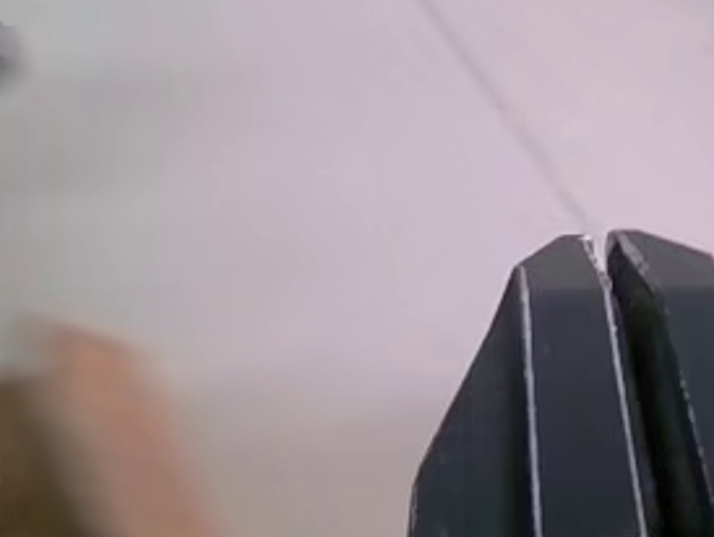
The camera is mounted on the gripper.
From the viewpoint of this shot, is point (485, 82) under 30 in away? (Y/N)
Y
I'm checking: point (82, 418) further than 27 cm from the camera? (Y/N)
N
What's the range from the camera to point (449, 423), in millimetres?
That's 69 mm.
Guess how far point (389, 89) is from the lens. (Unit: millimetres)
Somewhere near 356 mm.
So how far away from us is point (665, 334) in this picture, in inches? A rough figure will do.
Roughly 3 in.
